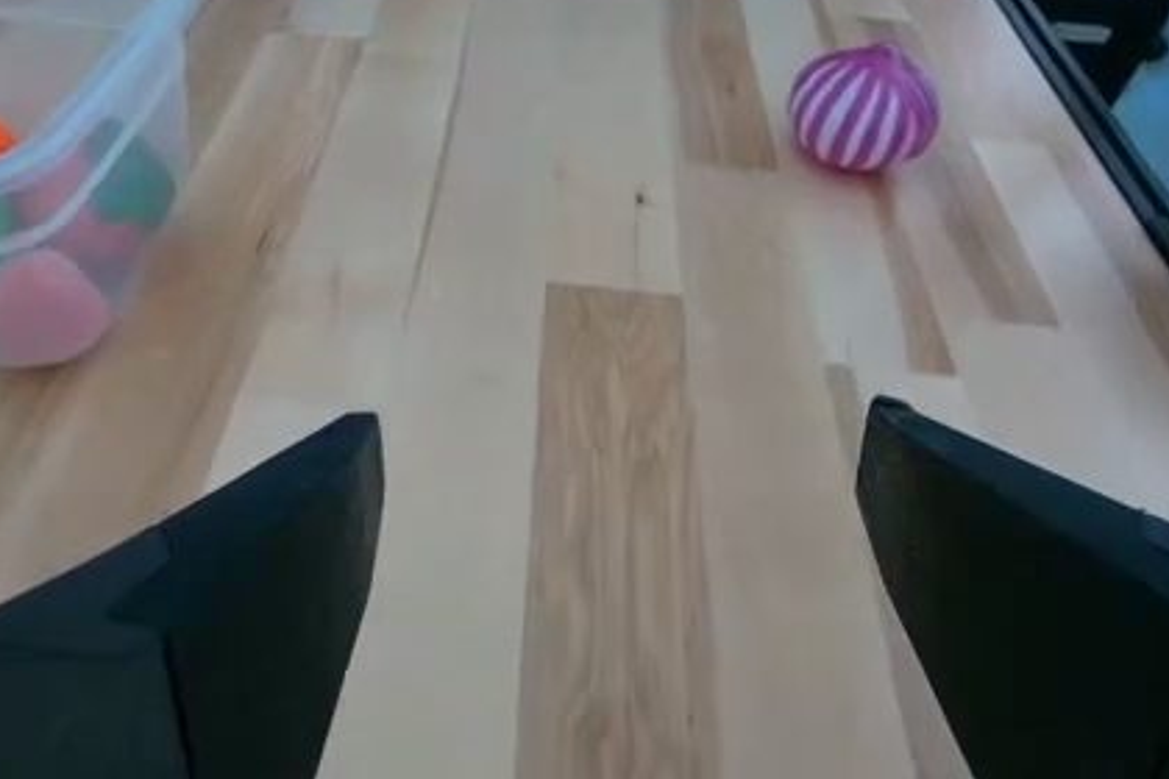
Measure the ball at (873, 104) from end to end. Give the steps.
Physical size ≈ 5.1 cm
Opposite edges: (795, 131), (930, 86)
Size in pixels = √((930 - 795)² + (131 - 86)²) = 142 px
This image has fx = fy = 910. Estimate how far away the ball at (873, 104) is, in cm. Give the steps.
Distance from the camera = focal length × physical size / size in pixels = 910 × 5.1 / 142 = 32.7 cm
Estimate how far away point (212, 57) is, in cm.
38.9
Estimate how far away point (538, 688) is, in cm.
21.1
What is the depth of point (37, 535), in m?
0.229
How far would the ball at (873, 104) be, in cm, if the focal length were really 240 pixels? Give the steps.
Distance from the camera = focal length × physical size / size in pixels = 240 × 5.1 / 142 = 8.6 cm
